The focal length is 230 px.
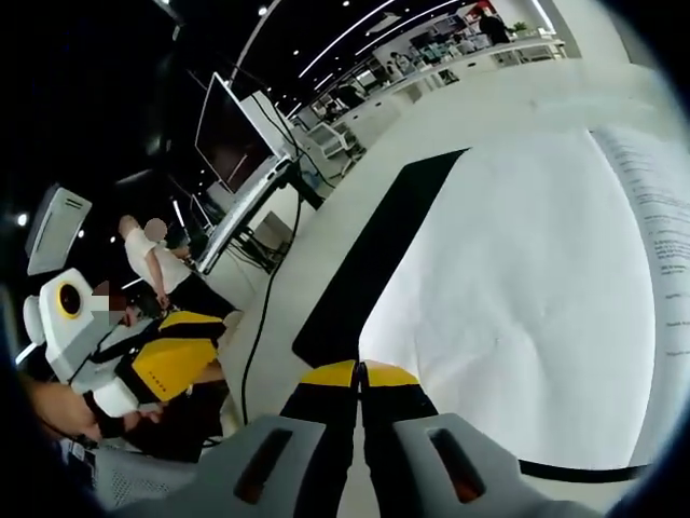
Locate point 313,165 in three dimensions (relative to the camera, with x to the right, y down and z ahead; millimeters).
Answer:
(-646, -1549, 3313)

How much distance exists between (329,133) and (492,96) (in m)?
2.80

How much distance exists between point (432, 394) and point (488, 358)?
37mm

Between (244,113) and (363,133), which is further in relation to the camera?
(363,133)

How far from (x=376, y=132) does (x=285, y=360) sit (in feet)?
8.68

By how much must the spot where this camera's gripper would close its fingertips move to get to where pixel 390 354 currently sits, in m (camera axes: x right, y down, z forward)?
(0.020, -0.002, 0.016)

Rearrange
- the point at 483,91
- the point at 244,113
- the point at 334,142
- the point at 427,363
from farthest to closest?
the point at 334,142
the point at 483,91
the point at 244,113
the point at 427,363

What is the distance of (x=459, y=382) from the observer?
0.10 metres

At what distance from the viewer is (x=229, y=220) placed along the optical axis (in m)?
0.34

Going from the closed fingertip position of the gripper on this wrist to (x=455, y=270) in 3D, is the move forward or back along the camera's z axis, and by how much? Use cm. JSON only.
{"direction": "forward", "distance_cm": 2.9}

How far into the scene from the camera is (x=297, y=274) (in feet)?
1.10

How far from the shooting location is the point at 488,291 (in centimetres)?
12.6

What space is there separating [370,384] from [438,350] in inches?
2.44

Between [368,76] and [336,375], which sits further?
[368,76]

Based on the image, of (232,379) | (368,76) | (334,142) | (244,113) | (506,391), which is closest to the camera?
(506,391)

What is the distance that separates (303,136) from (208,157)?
2963 millimetres

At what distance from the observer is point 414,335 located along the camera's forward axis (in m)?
0.14

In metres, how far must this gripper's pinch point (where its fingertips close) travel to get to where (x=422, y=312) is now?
0.06

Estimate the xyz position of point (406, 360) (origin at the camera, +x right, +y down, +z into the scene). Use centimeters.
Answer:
(3.3, 6.2, 13.3)

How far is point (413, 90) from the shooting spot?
2167 mm

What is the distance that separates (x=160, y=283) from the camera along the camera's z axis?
3.175 ft

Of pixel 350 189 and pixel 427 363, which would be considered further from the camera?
pixel 350 189

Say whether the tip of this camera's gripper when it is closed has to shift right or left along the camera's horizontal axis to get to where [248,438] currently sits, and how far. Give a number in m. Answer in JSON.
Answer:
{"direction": "left", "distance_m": 0.033}

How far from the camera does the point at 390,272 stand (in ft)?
0.67

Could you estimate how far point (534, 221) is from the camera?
5.01 inches

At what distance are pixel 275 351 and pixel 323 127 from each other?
3.12 meters

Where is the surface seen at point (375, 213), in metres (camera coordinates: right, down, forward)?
(0.029, -0.068, 0.301)
